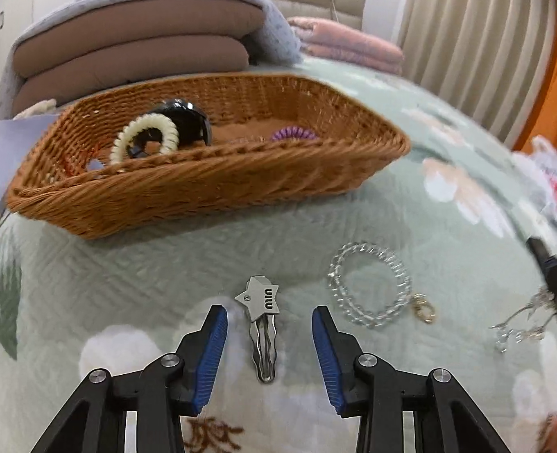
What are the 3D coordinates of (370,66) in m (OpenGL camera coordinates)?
(0.501, 0.883, -1.121)

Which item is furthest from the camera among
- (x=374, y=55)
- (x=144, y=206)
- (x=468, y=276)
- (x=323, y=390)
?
(x=374, y=55)

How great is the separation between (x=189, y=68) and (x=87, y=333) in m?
0.579

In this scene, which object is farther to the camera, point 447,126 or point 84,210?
point 447,126

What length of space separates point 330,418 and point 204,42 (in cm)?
67.0

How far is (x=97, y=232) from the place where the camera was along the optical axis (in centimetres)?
13.1

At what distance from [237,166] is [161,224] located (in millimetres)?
78

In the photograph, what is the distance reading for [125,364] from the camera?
3.75 inches

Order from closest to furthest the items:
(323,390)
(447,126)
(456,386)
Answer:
(456,386)
(323,390)
(447,126)

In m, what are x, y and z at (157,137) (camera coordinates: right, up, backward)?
(-0.087, 0.066, -0.161)

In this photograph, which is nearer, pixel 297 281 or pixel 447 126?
pixel 297 281

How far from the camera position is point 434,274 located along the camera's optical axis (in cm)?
16.4

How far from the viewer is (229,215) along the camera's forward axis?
0.175m

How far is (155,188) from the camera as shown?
0.123 metres

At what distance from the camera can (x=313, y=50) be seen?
1025 millimetres

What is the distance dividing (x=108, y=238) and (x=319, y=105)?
244 millimetres

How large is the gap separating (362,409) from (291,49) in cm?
77.8

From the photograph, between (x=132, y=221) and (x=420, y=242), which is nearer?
(x=132, y=221)

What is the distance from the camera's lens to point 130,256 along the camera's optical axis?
0.459 ft

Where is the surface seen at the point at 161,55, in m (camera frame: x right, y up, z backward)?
(-0.255, 0.388, -0.426)

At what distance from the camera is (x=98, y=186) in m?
0.092

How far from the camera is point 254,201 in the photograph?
178 mm

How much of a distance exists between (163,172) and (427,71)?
2.193m
